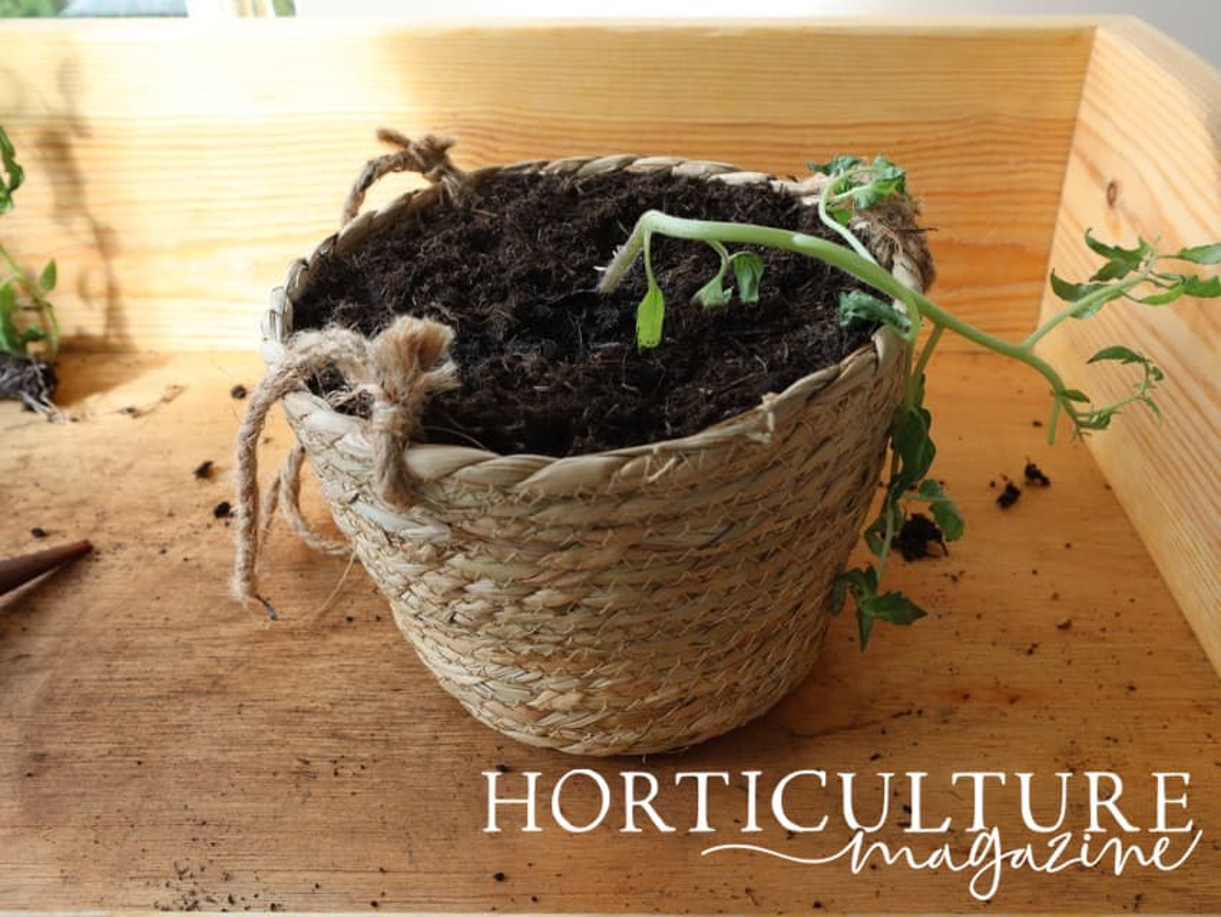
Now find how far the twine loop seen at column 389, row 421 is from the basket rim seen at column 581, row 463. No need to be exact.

I get 6 centimetres.

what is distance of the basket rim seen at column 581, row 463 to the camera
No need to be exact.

Roughly 49 centimetres.

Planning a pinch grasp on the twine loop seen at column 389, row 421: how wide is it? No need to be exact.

I'd put it at 6 centimetres.

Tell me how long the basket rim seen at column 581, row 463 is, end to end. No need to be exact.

Roughly 20 centimetres at its longest.

